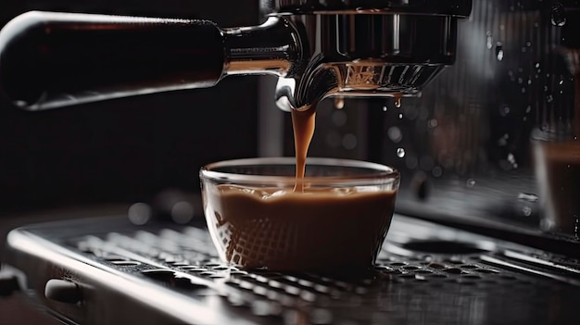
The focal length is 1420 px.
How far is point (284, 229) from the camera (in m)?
0.560
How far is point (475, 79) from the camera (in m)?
0.648
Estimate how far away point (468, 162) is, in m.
0.659
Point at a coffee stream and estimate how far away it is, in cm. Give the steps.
Pixel: (302, 140)
Endpoints: (297, 191), (305, 106)
Size in the image = √((305 − 297)² + (191 − 106)²) = 85 px
Physical size ≈ 3.5 cm
Depth = focal length × physical size / size in the image = 1420 × 3.5 / 85 = 58.5 cm
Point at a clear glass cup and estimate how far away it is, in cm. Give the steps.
Pixel: (298, 217)
Endpoints: (204, 209), (391, 215)
Size in the image = √((391 − 204)² + (215 − 209)²) = 187 px
Physical size ≈ 7.4 cm
Depth = focal length × physical size / size in the image = 1420 × 7.4 / 187 = 56.2 cm
